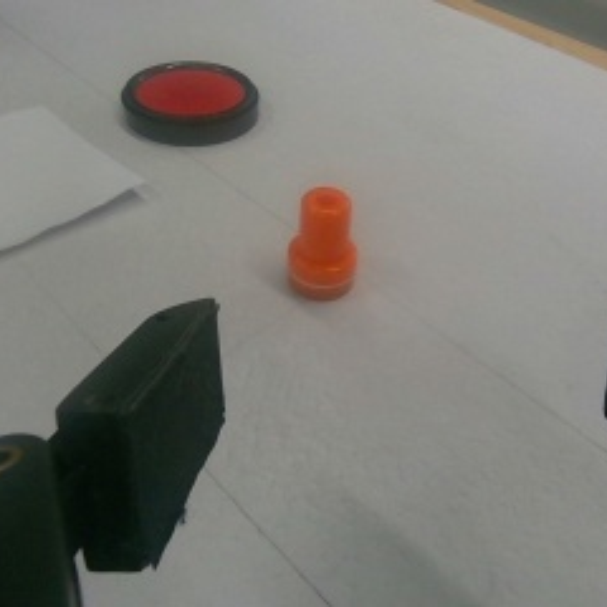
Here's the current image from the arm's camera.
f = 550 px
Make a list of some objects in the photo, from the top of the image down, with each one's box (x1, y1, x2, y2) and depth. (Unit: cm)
red and black button: [121, 61, 258, 147], 27.7 cm
orange plastic piece: [288, 187, 357, 301], 19.7 cm

